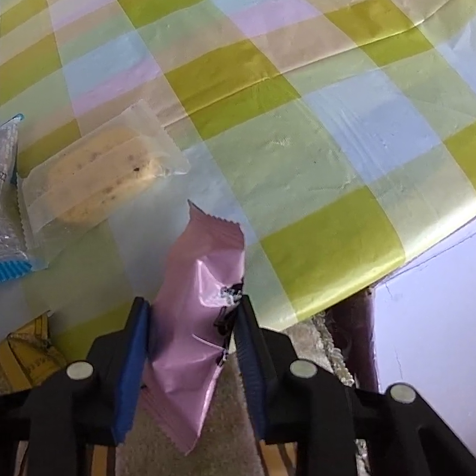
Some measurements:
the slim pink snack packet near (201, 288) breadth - 2.6 centimeters
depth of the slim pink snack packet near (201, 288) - 10.3 centimeters
